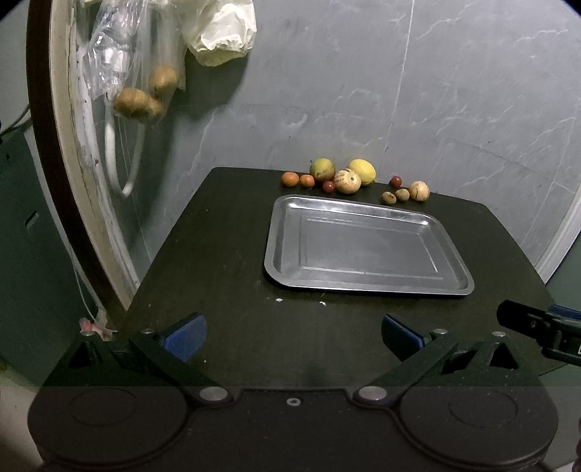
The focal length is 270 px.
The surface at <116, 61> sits 29.4 cm from the camera.
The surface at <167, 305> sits 28.7 cm from the camera.
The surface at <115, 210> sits 60.8 cm from the camera.
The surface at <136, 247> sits 72.4 cm from the camera.
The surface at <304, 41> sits 41.2 cm from the camera.
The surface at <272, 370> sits 24.6 cm from the camera.
